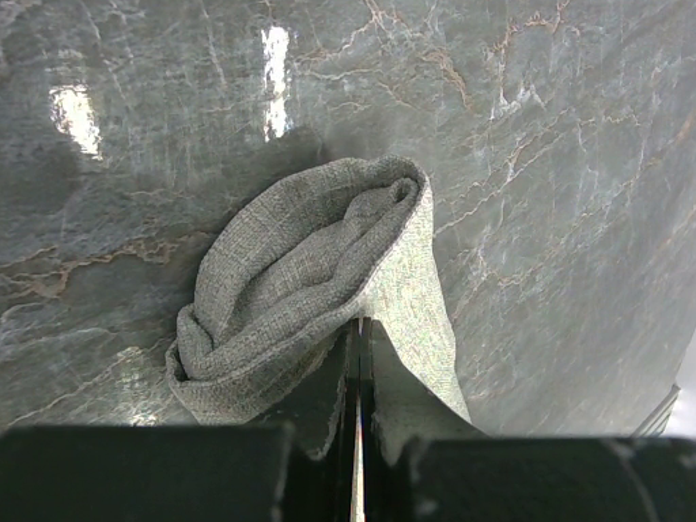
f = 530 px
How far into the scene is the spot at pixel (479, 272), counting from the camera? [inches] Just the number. 8.9
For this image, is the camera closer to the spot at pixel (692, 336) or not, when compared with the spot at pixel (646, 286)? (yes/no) No
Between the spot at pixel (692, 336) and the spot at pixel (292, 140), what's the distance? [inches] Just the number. 26.9
